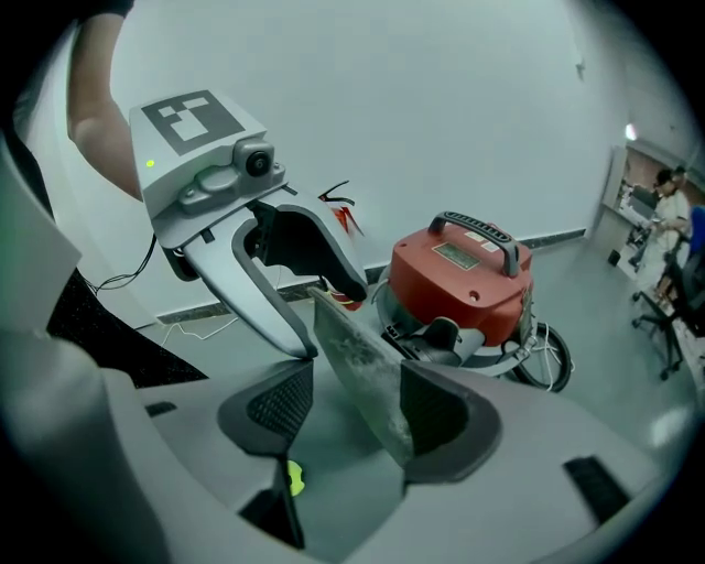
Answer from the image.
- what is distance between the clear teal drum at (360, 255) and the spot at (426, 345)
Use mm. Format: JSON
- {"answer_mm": null}
- Locate a red vacuum cleaner with one point. Format: JSON
- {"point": [464, 280]}
